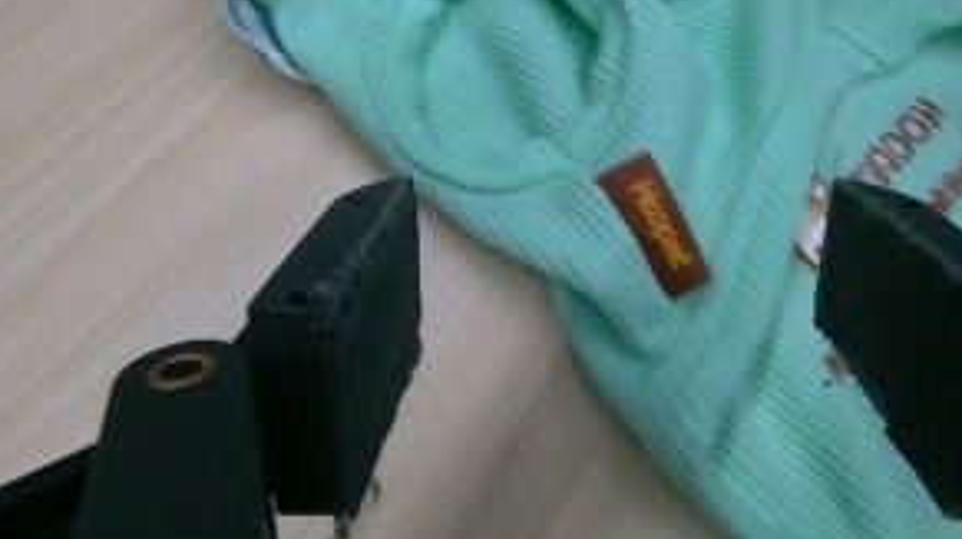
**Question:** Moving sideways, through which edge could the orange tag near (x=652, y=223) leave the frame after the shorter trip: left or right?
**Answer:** Right.

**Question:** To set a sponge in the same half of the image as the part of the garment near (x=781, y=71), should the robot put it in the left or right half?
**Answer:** Right.

